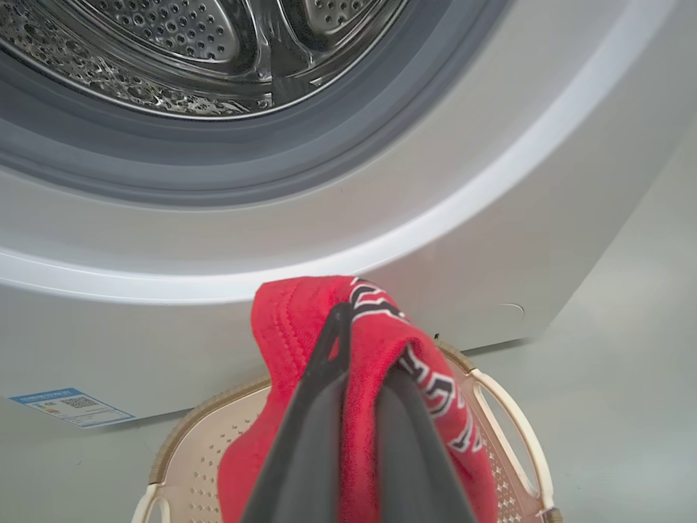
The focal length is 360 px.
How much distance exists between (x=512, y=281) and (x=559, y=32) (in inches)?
8.13

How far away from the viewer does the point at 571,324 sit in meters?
0.483

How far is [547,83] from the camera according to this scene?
0.631ft

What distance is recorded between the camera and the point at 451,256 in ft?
0.892

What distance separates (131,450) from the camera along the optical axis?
408 millimetres

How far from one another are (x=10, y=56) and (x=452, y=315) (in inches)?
15.06

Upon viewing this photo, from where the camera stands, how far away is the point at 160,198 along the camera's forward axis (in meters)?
0.210

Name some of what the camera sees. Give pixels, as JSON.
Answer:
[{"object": "red clothes", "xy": [292, 319]}]

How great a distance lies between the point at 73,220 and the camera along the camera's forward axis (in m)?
0.208

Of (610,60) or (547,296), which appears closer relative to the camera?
(610,60)

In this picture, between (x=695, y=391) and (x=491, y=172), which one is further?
(x=695, y=391)

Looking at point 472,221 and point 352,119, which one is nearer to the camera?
point 352,119

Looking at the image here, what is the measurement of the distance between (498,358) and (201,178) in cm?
41.5

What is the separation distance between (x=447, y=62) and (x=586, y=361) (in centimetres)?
44.1

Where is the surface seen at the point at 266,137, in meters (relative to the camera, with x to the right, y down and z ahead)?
(-0.048, -0.072, 0.213)

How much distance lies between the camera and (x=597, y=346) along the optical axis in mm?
456

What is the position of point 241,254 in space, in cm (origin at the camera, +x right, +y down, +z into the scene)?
(-7.5, -0.4, 25.2)

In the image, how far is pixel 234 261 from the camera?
255mm
